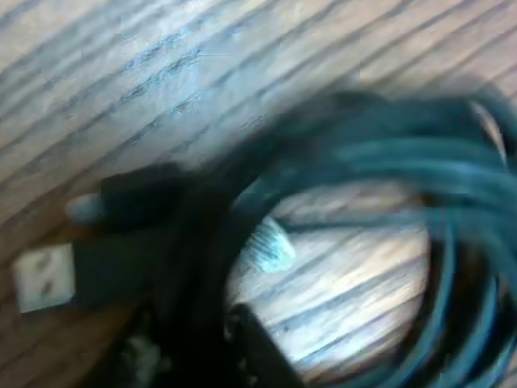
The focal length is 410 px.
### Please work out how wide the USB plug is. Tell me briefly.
Approximately 1.6cm.

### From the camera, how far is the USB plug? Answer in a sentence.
The USB plug sits about 9.4cm away.

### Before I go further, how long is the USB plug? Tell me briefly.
Best guess, 3.3cm.

